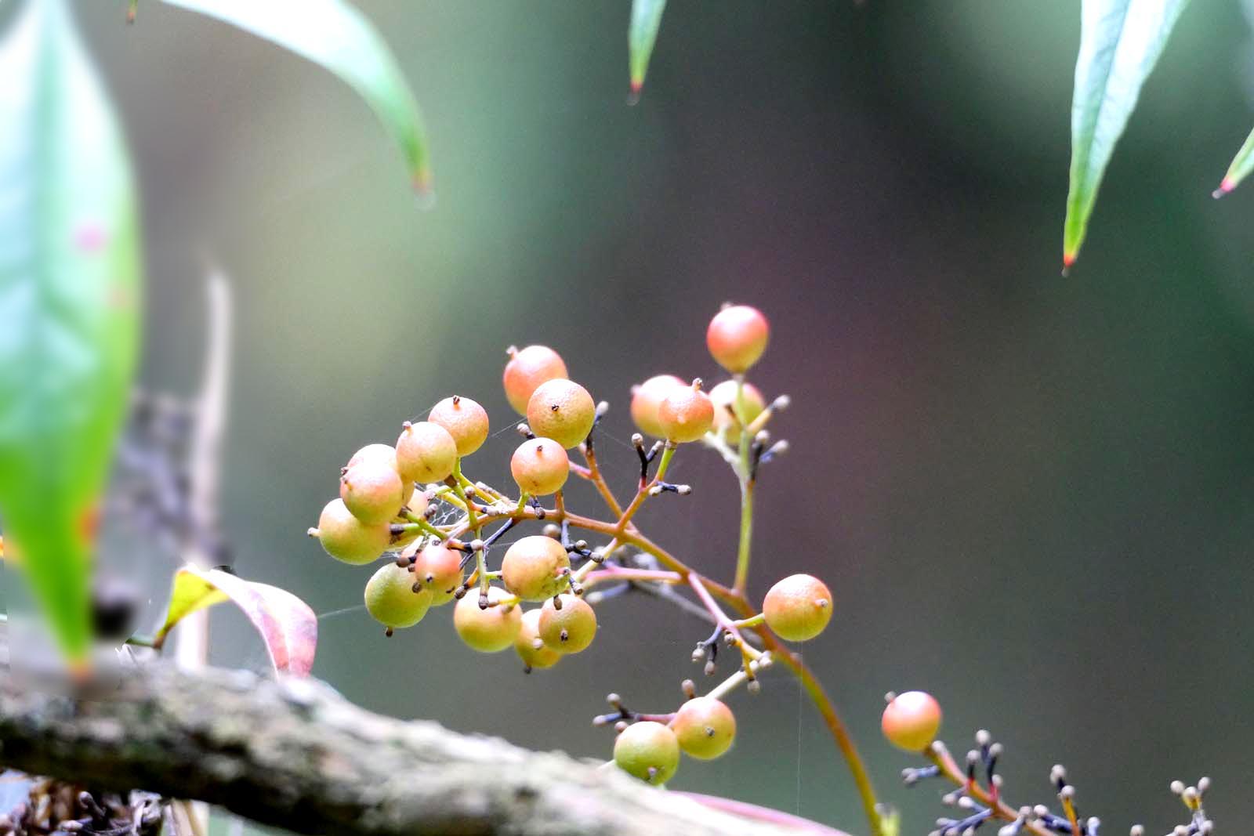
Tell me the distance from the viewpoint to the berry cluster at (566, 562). 13.9 cm
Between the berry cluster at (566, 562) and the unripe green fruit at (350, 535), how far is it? 2.3 cm
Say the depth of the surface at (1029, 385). 19.2 cm
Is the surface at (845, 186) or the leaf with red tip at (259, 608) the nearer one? The leaf with red tip at (259, 608)
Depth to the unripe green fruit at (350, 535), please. 13.7 cm
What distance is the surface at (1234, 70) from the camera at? 18.3 cm
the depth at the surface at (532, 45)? 19.6 cm
